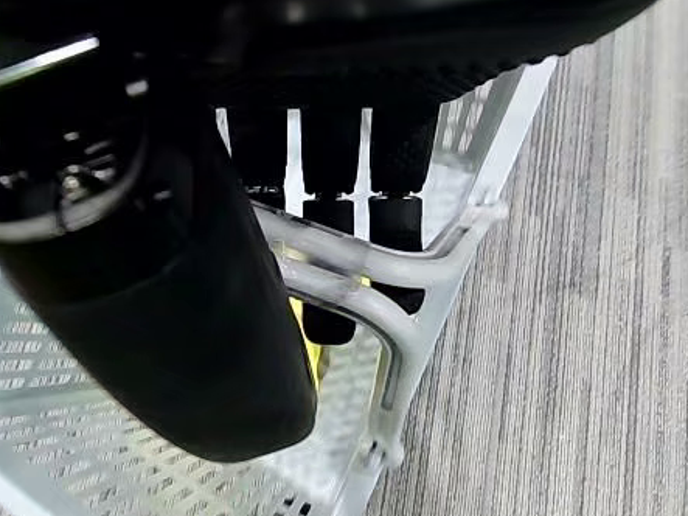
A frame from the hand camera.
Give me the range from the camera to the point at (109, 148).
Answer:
5.1 centimetres
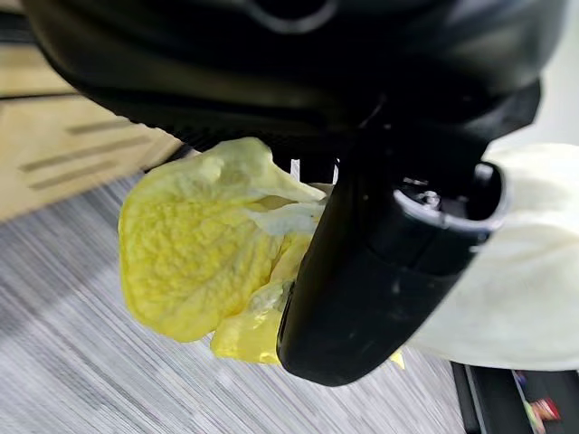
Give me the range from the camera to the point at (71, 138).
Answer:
44.7 centimetres
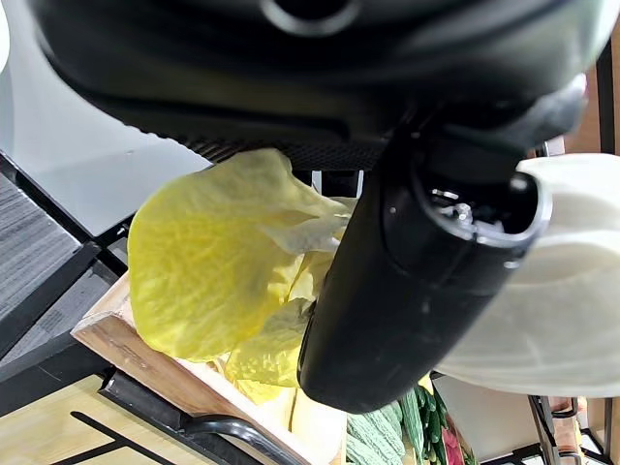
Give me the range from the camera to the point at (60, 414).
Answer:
31.1 centimetres
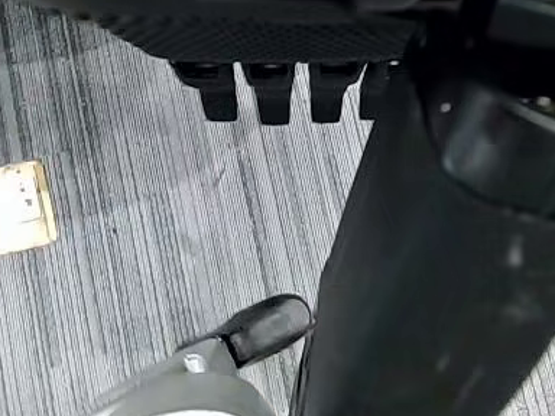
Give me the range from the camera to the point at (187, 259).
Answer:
61.8 centimetres
